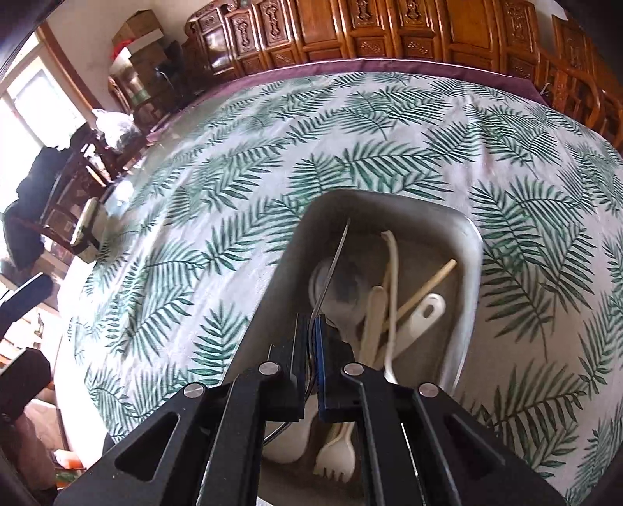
(1) What's the distance from my viewpoint to the tray at (473, 249)?
Solution: 12.7 cm
(2) Tell me the distance from the viewpoint to the fork at (335, 459).
Solution: 11.6 cm
(3) How much distance separates the camera from the pale utensils at (393, 296)?
Solution: 15.9 cm
(4) is point (404, 416) more distant from the lens than point (305, 341)
Solution: no
(5) Would you say point (144, 382) or point (247, 193) is farther from the camera?
Solution: point (247, 193)
